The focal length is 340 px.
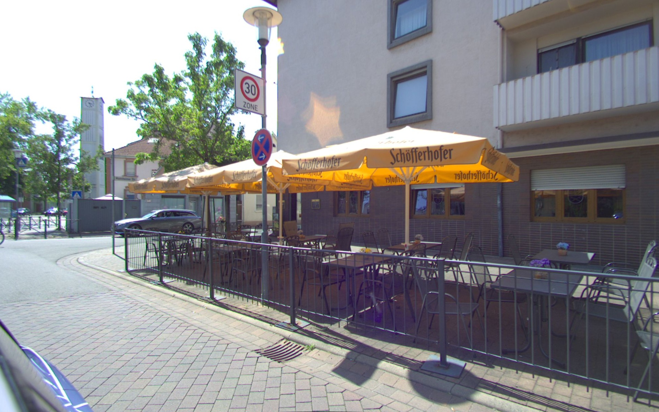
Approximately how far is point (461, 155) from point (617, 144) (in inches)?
255

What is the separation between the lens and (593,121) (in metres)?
8.20

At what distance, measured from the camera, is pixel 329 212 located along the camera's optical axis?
14679mm

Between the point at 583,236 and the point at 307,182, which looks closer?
the point at 307,182

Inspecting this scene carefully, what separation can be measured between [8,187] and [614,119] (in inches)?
3010

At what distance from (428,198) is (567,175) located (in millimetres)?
3886

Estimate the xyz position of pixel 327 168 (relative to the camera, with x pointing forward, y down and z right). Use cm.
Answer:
(481, -50, 5)

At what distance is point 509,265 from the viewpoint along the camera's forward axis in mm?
8206

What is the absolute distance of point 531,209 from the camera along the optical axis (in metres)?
9.12

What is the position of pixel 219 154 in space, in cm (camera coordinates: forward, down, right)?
(1182, -170, -361)

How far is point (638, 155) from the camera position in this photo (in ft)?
25.0

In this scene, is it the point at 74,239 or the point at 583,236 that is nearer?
the point at 583,236

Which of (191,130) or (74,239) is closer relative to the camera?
(191,130)

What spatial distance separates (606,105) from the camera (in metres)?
7.47

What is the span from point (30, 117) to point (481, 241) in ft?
156

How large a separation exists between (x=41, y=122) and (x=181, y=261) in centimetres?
4215

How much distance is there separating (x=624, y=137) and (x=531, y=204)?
2494 millimetres

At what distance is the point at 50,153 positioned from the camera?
23280mm

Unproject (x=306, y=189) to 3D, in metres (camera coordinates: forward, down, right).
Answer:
(9.40, -0.41, -0.49)

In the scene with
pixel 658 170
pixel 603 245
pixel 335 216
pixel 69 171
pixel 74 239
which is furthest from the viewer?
pixel 69 171

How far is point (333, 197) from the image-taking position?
14473 mm

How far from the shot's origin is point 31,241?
55.0 feet

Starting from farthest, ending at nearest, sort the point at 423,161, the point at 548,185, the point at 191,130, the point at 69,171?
the point at 69,171
the point at 191,130
the point at 548,185
the point at 423,161
